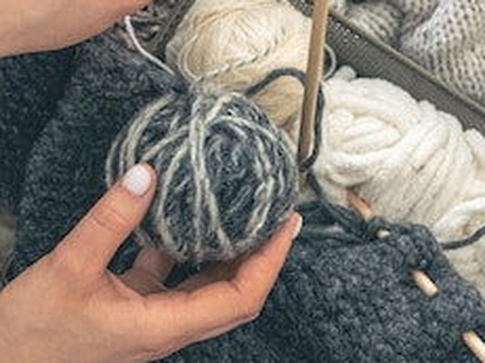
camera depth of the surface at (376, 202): 93.1 cm
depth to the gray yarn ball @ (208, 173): 82.9 cm
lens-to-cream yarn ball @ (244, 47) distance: 93.1 cm
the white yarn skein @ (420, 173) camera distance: 92.2 cm
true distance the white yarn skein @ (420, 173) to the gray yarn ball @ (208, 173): 14.2 cm
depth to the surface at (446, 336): 86.1 cm
